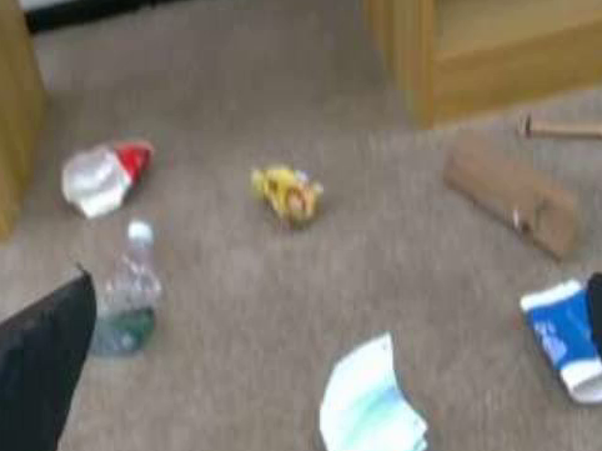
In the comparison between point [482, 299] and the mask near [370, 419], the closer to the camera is the mask near [370, 419].
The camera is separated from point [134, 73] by 123.6 cm.
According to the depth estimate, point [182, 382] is 69.1 cm from the camera.
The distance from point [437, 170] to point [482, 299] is 21.6 cm.
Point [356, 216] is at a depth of 85.0 cm.
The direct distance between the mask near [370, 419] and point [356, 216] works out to 30.8 cm.
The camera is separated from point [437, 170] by 89.5 cm.
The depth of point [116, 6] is 144.7 cm.
